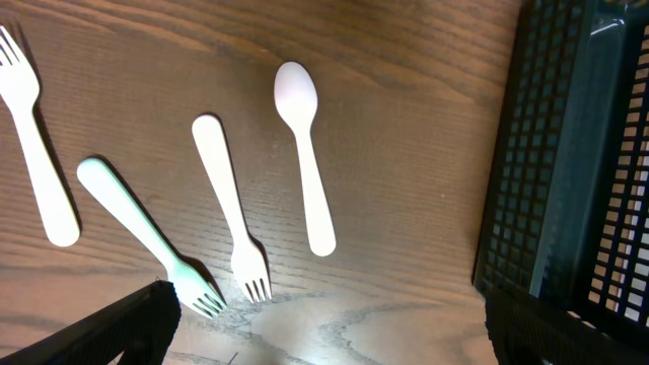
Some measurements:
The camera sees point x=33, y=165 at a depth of 9.7 in.
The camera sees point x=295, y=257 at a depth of 11.1 in.
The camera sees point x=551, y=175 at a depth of 8.7 in.
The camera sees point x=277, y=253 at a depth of 11.0 in.
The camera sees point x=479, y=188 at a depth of 11.6 in.
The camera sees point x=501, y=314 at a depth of 3.4 in.
